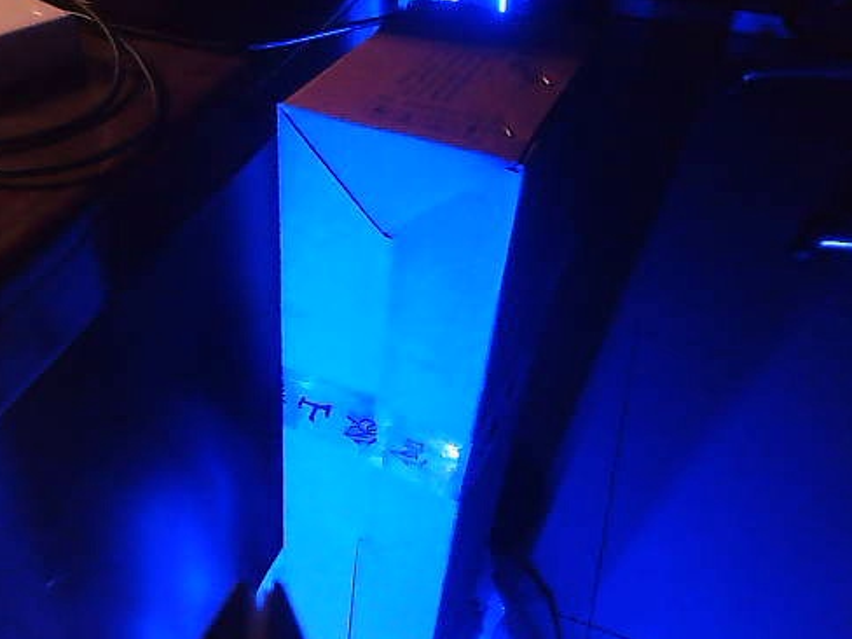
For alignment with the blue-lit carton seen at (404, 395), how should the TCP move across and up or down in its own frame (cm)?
To line the gripper up with the blue-lit carton seen at (404, 395) in its own frame, it should move 4.1 cm to the right and 18.8 cm down.
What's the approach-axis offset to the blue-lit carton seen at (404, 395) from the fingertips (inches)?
Along where the gripper points, the separation between its tips and the blue-lit carton seen at (404, 395) is 10.6 in.
